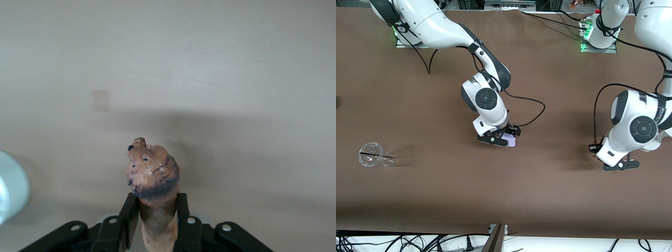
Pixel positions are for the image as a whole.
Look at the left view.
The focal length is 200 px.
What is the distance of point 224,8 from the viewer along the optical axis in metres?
0.244

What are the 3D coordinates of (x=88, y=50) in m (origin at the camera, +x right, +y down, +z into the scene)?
(-0.107, -0.103, 0.267)

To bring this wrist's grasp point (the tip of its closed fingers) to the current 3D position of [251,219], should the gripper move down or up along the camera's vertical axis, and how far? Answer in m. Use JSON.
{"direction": "down", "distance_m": 0.068}

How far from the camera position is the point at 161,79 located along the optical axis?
26.6 cm

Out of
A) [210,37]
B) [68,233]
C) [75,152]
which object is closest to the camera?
[68,233]

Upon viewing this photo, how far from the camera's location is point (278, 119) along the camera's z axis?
0.856ft

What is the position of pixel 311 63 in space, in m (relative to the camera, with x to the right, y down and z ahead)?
(0.173, -0.079, 0.247)

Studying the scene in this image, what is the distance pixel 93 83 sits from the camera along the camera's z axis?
274mm

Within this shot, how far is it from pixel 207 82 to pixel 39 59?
0.231 meters

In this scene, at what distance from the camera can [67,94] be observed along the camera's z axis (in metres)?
0.280

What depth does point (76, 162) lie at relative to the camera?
29.6cm

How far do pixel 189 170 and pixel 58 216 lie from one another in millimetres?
216

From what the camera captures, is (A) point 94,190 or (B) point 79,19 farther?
(A) point 94,190

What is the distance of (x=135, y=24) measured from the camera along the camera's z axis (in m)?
0.256

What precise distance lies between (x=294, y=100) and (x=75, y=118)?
29.2 cm

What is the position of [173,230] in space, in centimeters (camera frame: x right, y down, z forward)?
(0.3, 7.7, 15.3)

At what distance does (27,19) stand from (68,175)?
8.62 inches

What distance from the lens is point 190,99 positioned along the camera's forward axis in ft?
0.874

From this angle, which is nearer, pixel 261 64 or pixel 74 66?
pixel 261 64

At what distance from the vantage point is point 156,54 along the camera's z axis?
26.1 centimetres

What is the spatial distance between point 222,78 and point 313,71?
0.110m

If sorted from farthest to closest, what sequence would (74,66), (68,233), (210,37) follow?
(74,66) > (210,37) > (68,233)

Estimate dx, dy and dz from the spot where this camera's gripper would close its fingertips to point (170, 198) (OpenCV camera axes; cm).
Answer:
(1.1, -1.7, -3.2)

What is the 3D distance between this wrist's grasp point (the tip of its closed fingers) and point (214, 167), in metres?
0.136

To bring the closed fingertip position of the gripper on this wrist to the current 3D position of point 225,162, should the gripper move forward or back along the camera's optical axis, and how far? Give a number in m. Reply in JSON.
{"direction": "forward", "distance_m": 0.112}

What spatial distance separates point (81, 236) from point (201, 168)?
7.77 inches
